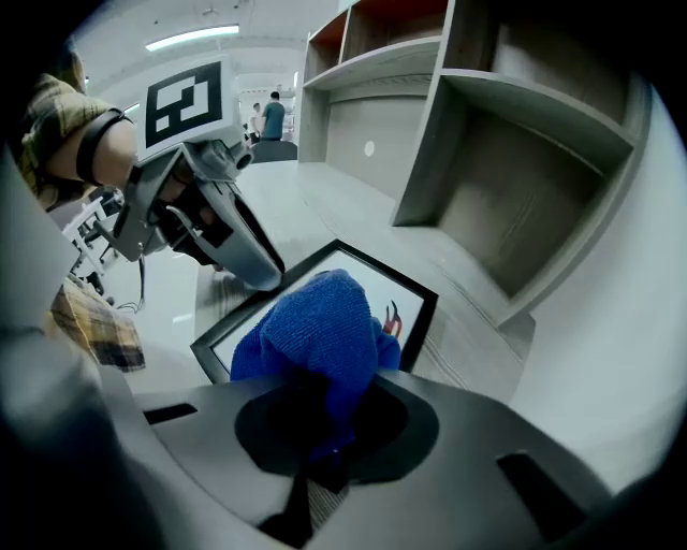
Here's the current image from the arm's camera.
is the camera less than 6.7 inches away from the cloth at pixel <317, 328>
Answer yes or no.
Yes
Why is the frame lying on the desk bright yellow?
It isn't yellow; the frame is black.
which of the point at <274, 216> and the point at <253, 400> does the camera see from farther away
The point at <274, 216>
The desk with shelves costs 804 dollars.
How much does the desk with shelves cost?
804 dollars
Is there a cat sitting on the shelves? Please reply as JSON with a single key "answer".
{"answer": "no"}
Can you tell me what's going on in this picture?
A gripper holds a blue cloth over a black-framed picture on a desk with shelves, while a person in a plaid shirt holds another gripper with a black-and-white marker on it.
